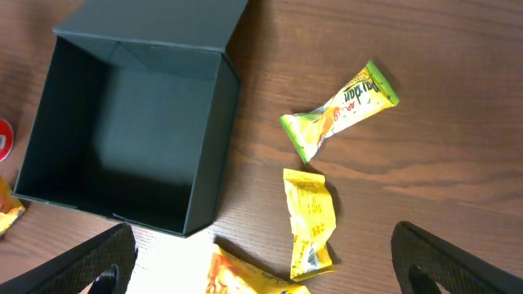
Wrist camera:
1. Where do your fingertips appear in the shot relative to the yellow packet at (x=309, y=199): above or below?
below
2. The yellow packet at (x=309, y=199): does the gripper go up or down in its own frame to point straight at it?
down
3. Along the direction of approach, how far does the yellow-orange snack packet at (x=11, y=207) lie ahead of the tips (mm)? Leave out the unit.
205
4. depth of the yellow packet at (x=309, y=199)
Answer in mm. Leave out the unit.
275
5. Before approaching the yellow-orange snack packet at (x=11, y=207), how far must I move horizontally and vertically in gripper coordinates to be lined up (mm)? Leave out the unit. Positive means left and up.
(324, -146)
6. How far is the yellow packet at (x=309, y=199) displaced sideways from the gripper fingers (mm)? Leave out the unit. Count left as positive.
-51
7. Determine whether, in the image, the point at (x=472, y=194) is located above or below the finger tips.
above
